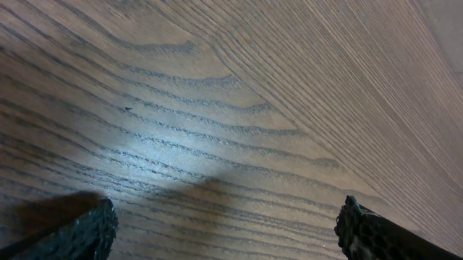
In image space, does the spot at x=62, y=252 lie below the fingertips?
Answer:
yes
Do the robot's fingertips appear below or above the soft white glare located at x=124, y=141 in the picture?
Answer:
below
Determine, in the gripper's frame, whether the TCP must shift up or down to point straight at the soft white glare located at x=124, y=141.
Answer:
up
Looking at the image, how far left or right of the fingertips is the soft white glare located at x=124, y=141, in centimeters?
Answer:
4.9 centimeters left
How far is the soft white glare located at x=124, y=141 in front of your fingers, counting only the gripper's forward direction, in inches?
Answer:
~0.9 inches
